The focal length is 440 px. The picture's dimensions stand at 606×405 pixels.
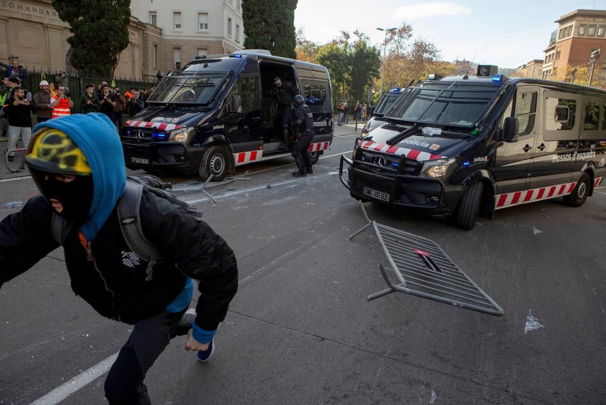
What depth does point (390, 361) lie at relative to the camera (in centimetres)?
304

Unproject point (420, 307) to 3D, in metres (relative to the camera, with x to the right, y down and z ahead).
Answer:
(1.05, 0.93, 3.91)

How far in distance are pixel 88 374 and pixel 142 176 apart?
1349 mm

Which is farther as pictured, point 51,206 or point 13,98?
point 13,98

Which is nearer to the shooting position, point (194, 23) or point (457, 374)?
point (457, 374)

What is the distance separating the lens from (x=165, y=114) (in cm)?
885

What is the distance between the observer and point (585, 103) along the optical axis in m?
8.05

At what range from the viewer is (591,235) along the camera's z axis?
679 cm

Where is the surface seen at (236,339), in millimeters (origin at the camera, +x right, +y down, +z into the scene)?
(-483, 987, 3172)

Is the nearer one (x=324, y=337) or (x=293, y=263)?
(x=324, y=337)

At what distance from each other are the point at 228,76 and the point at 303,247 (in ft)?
17.5

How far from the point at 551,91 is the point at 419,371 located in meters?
6.20

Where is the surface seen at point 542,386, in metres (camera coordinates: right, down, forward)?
(1.55, 1.19, 2.85)

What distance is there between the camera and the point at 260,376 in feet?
9.10

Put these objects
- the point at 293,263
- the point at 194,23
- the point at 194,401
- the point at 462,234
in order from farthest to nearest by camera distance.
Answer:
1. the point at 194,23
2. the point at 462,234
3. the point at 293,263
4. the point at 194,401

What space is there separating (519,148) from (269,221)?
3.99 meters

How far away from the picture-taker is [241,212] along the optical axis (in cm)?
662

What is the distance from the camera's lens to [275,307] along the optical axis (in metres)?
3.71

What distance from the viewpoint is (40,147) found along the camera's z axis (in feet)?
5.20

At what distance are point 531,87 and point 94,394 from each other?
7137 millimetres

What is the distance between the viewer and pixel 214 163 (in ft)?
29.3

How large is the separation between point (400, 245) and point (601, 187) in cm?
970

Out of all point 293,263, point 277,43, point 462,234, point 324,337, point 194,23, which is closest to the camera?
point 324,337
